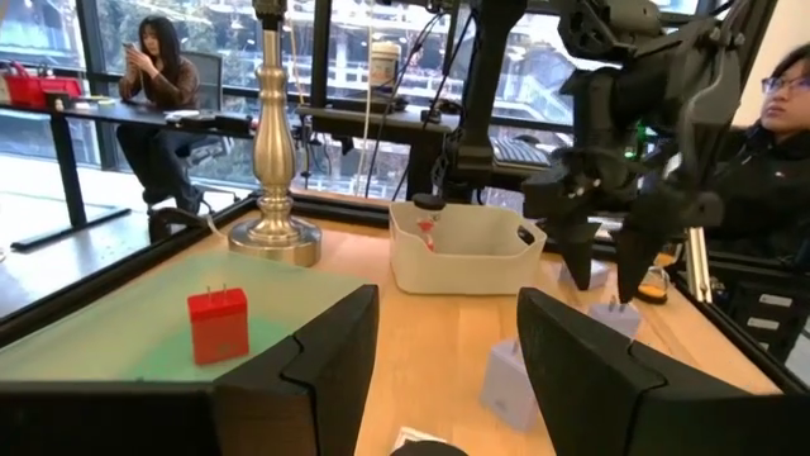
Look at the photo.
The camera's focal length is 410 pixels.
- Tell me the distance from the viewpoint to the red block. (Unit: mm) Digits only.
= 355
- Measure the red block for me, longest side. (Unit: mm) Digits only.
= 64
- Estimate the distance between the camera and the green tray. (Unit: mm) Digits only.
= 336
